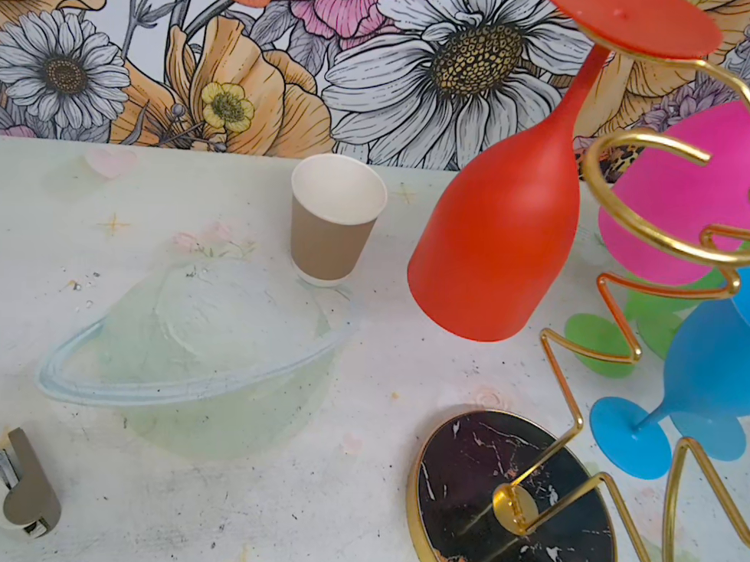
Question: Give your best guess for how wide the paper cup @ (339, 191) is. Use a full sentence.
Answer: Measured across, the paper cup @ (339, 191) comes to 7.4 centimeters.

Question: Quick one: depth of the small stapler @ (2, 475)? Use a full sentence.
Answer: Judging by eye, the small stapler @ (2, 475) is 32.7 centimeters from the camera.

